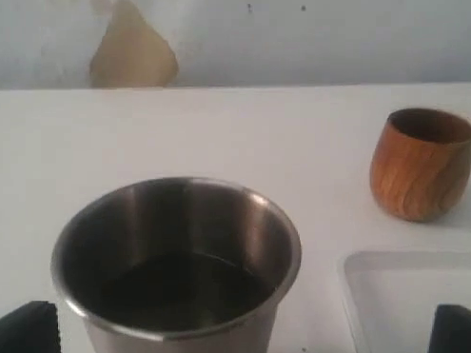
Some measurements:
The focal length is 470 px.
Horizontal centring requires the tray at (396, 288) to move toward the left.
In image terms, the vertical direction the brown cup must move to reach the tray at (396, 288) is down.
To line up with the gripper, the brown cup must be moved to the left in this image.
